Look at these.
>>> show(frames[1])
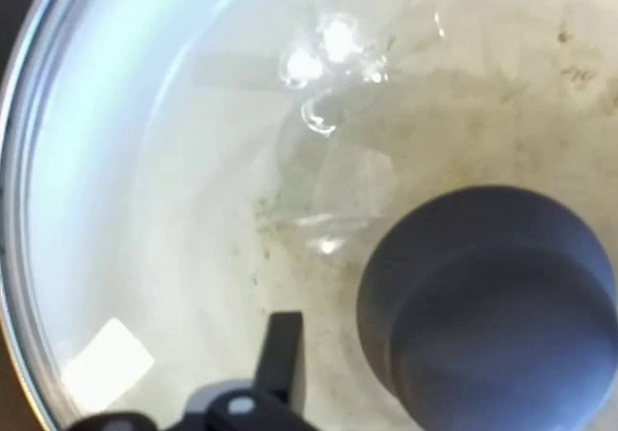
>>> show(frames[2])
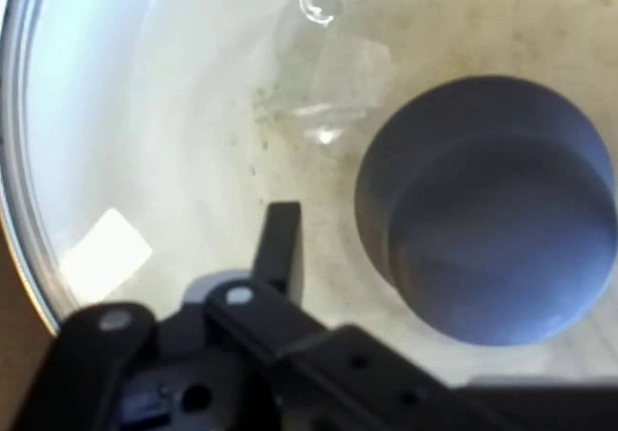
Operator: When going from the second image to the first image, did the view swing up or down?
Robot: up
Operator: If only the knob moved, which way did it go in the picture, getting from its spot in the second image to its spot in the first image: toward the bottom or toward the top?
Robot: toward the bottom
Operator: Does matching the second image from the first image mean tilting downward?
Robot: yes
